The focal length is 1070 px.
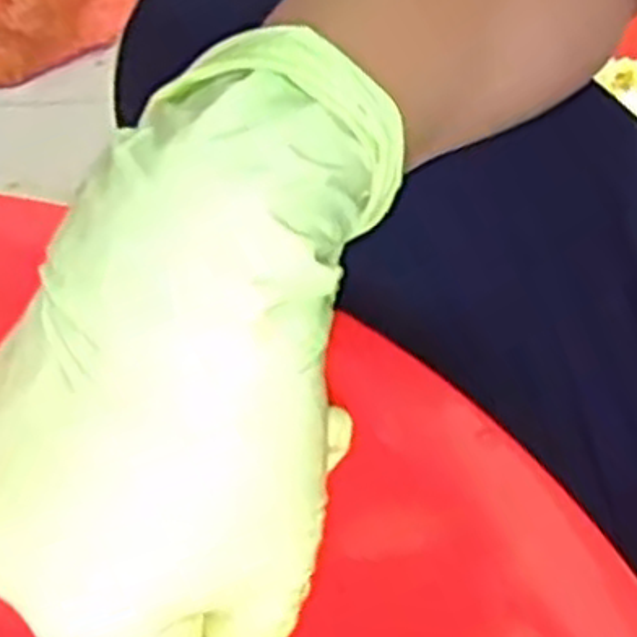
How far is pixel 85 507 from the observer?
0.754ft

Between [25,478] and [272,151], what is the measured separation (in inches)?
3.46

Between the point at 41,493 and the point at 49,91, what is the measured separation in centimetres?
101.8

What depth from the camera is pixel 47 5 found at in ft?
3.786

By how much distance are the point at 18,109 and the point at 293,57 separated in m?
0.973

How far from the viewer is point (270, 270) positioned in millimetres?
216

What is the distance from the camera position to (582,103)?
342 millimetres

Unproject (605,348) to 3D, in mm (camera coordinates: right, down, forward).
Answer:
(95, 10, 348)

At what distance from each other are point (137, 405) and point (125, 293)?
0.91 inches

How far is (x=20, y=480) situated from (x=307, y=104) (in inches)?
4.01

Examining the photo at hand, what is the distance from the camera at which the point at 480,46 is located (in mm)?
287

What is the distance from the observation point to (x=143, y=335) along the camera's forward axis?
22.0 cm

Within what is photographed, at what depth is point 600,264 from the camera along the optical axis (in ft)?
1.140

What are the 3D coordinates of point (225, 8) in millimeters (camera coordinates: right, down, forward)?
(-34, -116, 407)

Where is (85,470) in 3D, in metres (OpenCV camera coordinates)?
(-0.049, 0.032, 0.229)

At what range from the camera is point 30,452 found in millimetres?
234

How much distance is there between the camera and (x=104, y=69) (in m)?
1.208
